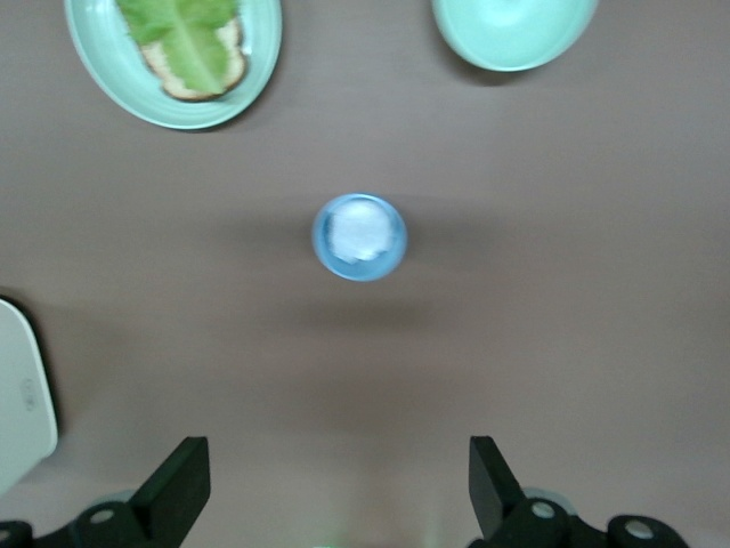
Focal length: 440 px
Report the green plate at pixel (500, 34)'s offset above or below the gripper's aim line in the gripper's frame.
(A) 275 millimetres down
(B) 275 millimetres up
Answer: (B)
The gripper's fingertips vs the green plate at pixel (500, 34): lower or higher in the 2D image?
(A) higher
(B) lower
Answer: (B)
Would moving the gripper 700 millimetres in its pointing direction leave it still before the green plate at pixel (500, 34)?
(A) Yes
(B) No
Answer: (B)
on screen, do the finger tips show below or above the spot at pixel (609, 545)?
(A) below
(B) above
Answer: (B)
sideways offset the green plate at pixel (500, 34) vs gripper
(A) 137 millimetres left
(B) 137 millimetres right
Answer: (B)
